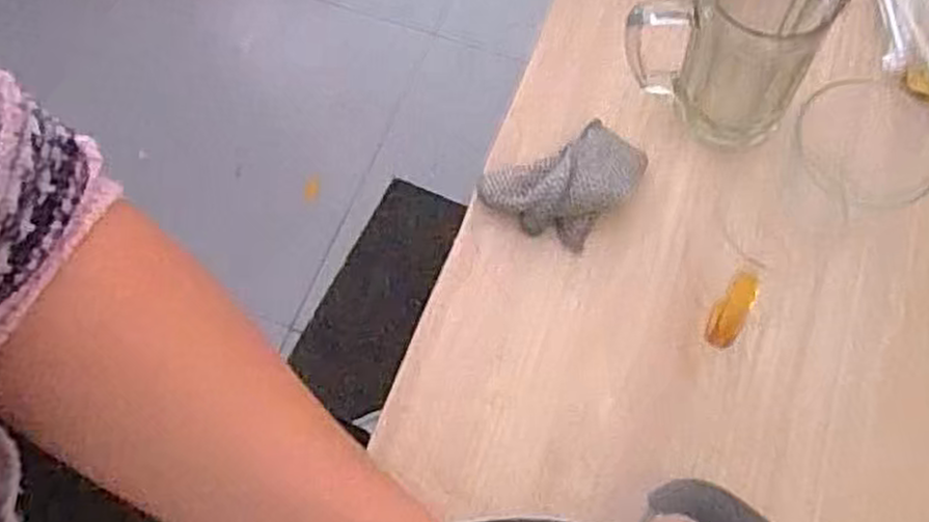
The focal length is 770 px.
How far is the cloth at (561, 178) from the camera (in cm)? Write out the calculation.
Opposite edges: (611, 129), (519, 228)
Actual size ≈ 8.8 cm
Size in pixels = sqrt((611 - 519)^2 + (228 - 129)^2) = 135 px
Depth = focal length * actual size / size in pixels = 770 * 8.8 / 135 = 50.2 cm
